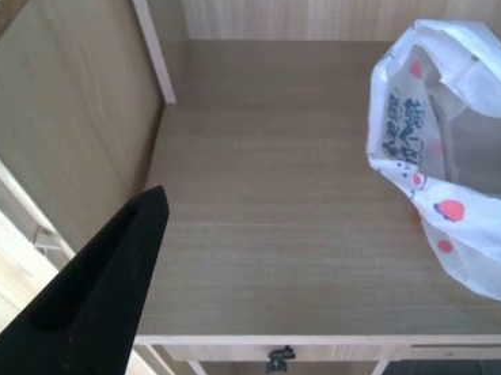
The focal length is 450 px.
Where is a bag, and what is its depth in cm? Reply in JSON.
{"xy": [465, 118], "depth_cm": 61.3}
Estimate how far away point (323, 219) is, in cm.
52.9
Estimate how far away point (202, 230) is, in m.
0.518
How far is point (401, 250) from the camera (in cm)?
50.9
